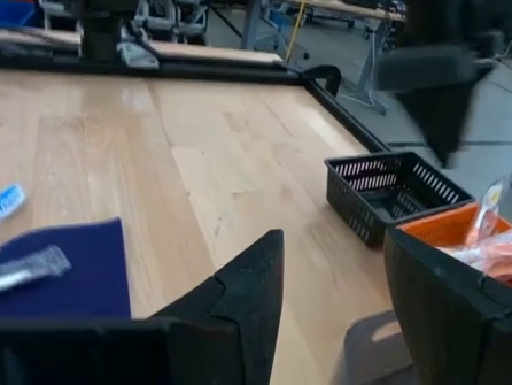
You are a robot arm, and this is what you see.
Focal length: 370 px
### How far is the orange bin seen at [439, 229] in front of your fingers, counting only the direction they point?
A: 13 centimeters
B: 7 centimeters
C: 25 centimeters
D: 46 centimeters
C: 25 centimeters

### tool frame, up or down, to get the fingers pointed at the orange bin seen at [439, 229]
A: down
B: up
A: down

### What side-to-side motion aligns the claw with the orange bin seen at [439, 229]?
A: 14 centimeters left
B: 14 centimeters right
B: 14 centimeters right

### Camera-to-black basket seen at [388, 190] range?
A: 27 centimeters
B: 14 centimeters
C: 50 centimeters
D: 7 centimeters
C: 50 centimeters

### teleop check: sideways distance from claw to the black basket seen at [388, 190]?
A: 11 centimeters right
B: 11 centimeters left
A: 11 centimeters right

